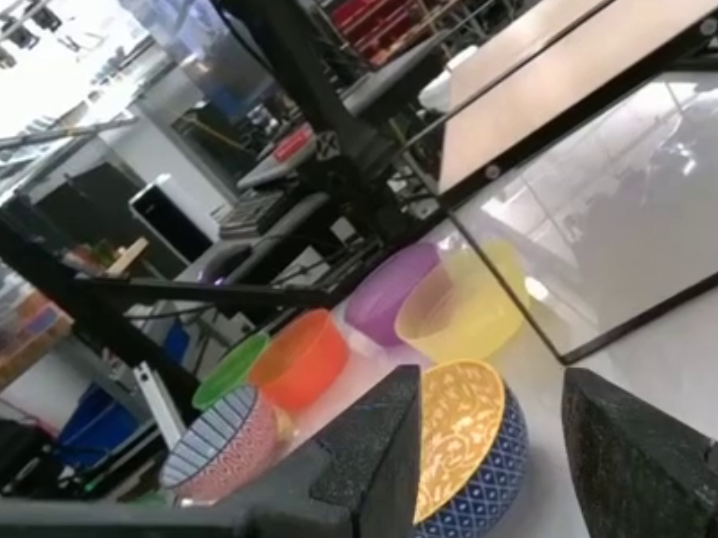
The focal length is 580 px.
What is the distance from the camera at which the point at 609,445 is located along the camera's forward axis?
0.244 feet

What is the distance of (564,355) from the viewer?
410 mm

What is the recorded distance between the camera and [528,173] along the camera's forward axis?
0.75m

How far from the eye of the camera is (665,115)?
61.0 centimetres

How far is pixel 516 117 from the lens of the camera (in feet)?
1.23

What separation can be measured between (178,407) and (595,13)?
2.385 feet

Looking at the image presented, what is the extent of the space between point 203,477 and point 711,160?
54.9 centimetres

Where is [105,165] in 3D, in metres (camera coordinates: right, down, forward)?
(-1.717, -0.700, 4.200)

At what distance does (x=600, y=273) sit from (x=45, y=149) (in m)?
4.37

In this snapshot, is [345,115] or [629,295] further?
[345,115]

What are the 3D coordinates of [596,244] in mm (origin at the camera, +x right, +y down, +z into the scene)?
(220, -22, 508)

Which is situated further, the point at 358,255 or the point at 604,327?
the point at 358,255

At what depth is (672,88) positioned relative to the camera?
0.65 metres

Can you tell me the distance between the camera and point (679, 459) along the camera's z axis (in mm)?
62

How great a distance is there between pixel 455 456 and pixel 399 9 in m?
3.84

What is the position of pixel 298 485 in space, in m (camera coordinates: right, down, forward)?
(-0.006, 0.024, 0.064)

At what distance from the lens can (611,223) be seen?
0.52 metres

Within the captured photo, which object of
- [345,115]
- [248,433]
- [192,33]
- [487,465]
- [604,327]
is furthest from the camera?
[192,33]

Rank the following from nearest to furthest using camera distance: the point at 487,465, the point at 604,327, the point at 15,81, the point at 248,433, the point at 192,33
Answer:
the point at 487,465 → the point at 604,327 → the point at 248,433 → the point at 192,33 → the point at 15,81

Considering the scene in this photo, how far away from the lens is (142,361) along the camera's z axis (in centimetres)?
86.2

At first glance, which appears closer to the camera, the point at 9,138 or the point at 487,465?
the point at 487,465

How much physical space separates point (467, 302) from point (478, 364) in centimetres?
18.7

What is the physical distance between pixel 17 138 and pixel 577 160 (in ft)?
13.65
